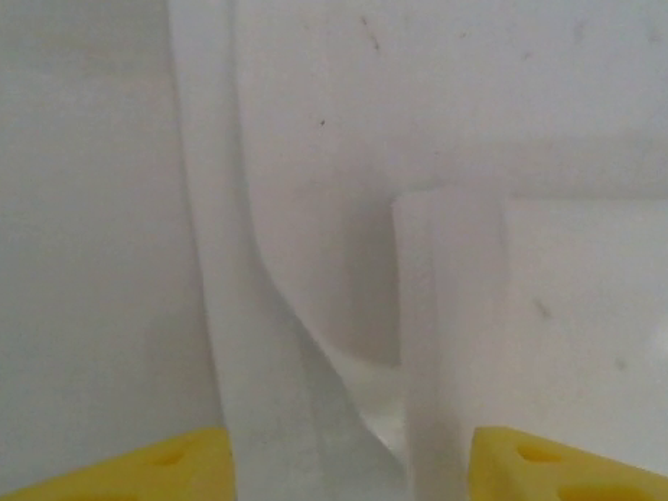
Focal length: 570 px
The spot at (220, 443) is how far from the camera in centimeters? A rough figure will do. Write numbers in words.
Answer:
nine centimetres
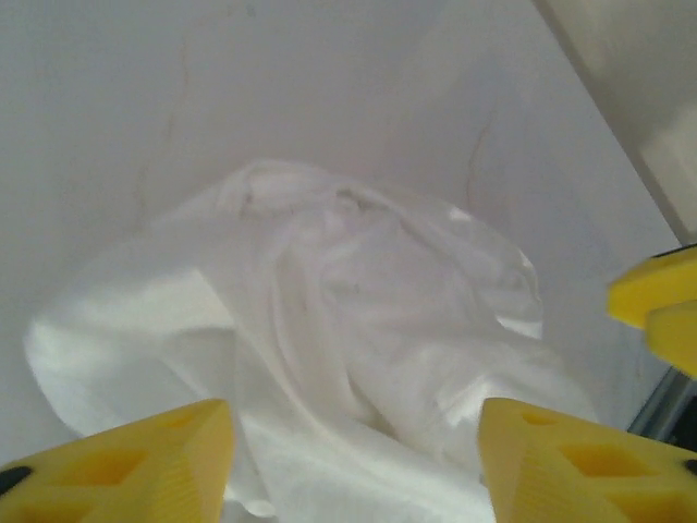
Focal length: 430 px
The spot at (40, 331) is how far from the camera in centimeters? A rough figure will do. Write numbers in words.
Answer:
twenty-one centimetres
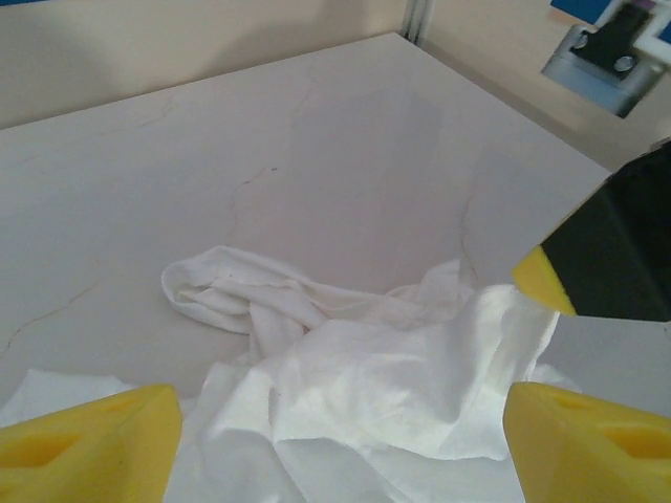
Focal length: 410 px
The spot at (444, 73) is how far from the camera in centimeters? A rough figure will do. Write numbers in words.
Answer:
seventy centimetres
